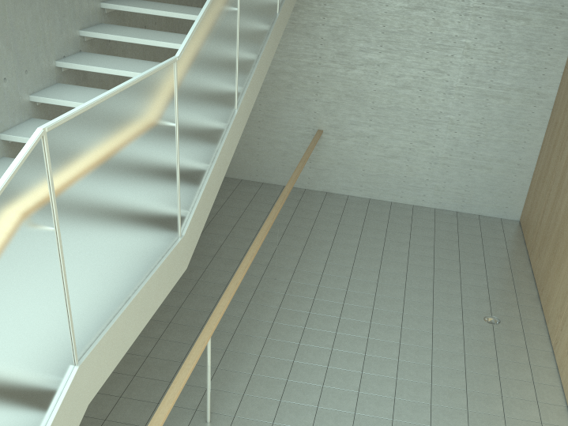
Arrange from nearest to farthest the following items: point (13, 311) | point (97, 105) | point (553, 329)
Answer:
point (13, 311) → point (97, 105) → point (553, 329)

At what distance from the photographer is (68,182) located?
9.38 ft

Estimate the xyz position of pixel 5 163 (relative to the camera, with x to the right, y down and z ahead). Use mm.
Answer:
(-1966, -318, 5164)

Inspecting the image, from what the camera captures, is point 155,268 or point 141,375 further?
point 141,375

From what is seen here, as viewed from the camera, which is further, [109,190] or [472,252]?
[472,252]

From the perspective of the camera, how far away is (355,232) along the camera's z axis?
30.1ft

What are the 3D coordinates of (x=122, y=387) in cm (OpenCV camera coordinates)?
(-137, 143, 556)

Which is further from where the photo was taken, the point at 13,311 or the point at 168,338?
the point at 168,338

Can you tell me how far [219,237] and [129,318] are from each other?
508 cm

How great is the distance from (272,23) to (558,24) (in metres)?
4.46

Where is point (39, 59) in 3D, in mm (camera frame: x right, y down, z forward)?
(-1850, -1095, 5777)

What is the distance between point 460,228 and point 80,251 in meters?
7.42

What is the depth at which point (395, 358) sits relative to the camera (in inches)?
249

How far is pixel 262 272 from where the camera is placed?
7.84 metres

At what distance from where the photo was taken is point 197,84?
14.8 ft

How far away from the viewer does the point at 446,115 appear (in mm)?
9871

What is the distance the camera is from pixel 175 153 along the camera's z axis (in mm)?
4192

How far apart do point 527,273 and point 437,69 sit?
9.87 ft

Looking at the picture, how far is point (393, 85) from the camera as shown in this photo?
9.89m

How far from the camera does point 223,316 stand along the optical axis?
22.4 feet

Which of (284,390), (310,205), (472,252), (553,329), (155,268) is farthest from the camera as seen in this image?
(310,205)

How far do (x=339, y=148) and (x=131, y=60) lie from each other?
14.7 feet

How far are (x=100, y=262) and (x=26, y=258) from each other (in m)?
0.67
